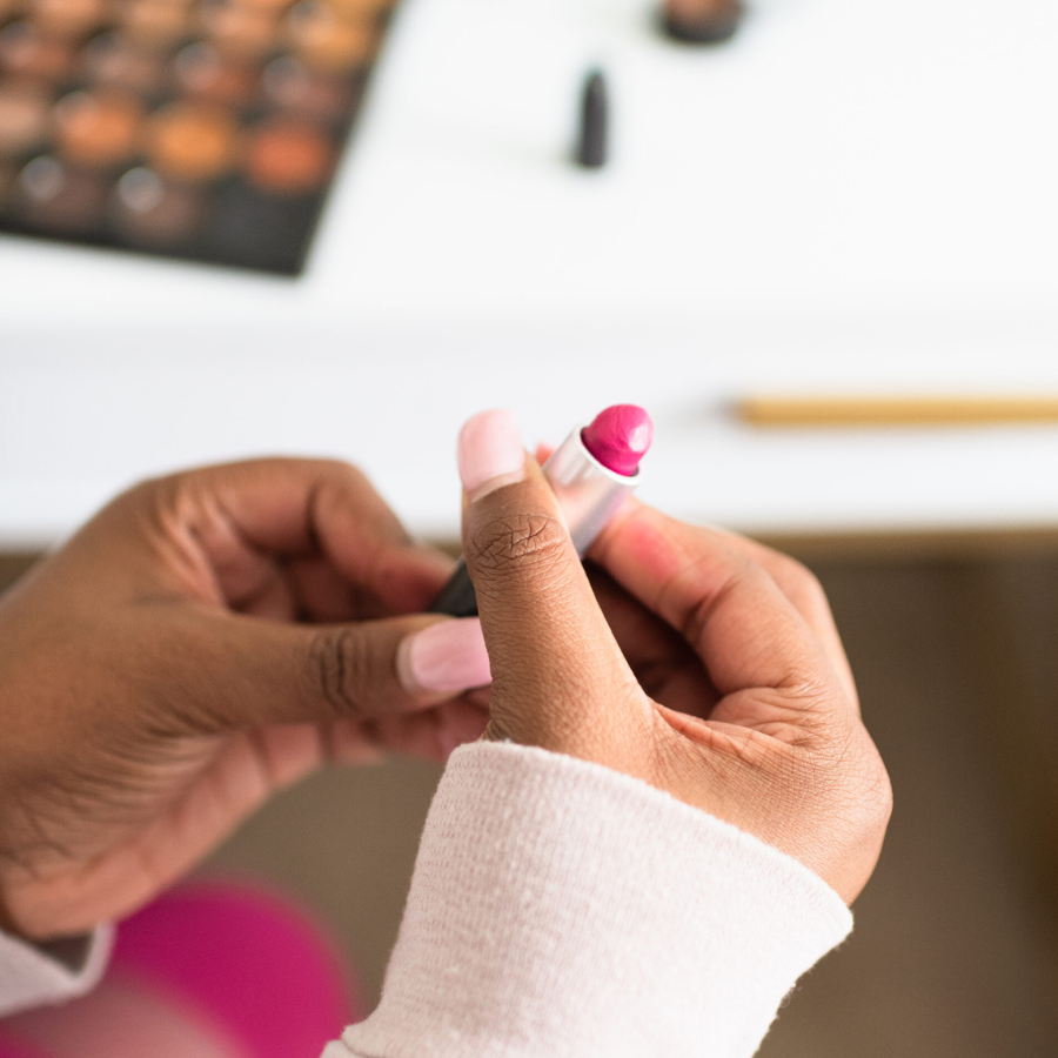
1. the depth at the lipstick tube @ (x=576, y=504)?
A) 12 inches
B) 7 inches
A)
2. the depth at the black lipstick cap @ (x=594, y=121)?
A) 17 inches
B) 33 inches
A)
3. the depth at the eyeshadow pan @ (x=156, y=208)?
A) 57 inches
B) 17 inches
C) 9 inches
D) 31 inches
B)
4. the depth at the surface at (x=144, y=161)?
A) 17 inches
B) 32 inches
A)
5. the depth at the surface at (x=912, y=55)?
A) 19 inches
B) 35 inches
A)
